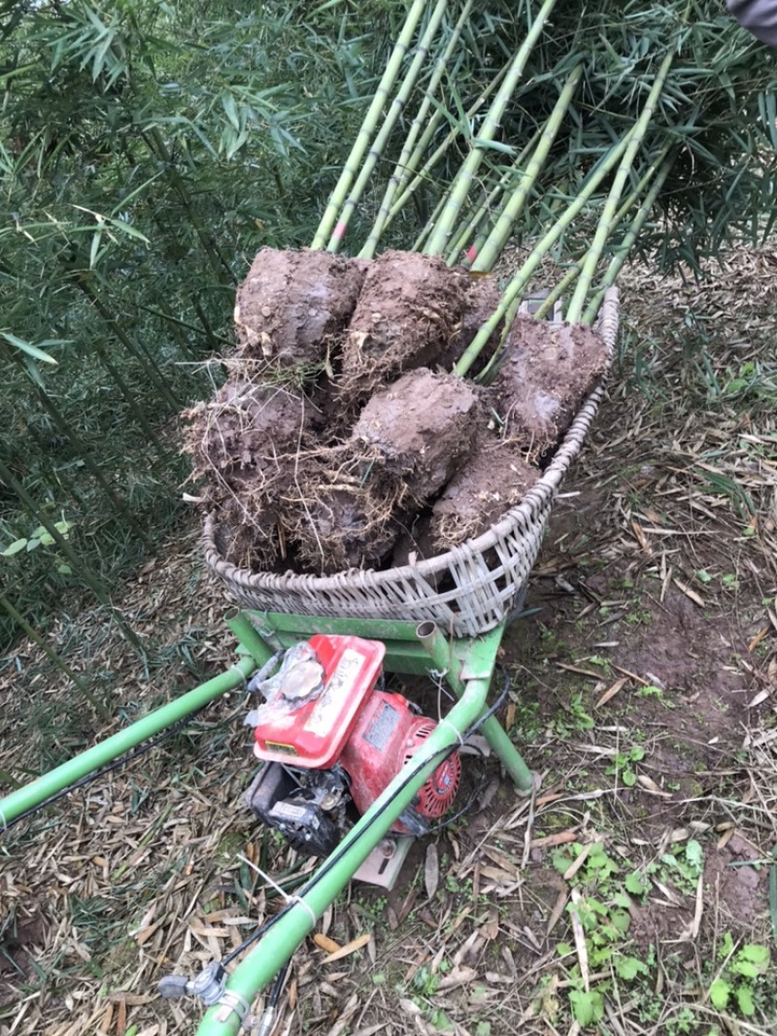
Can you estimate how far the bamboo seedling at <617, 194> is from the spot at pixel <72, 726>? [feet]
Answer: 6.1
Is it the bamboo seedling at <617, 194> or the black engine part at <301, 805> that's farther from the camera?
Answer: bamboo seedling
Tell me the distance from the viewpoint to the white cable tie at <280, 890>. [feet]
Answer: 4.0
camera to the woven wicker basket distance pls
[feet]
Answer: 5.1
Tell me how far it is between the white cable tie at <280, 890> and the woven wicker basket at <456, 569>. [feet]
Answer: 1.9
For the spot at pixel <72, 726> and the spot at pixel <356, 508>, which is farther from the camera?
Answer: spot at pixel <72, 726>
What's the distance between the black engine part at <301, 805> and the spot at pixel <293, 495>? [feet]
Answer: 1.8
